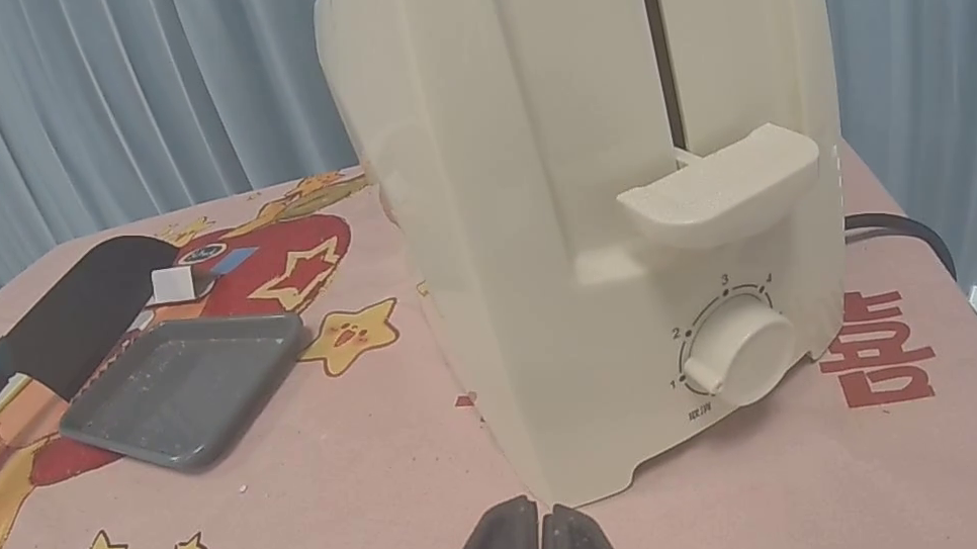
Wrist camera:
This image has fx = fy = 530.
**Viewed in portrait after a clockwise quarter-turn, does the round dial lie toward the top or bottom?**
Bottom.

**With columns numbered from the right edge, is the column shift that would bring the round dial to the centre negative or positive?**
Positive.

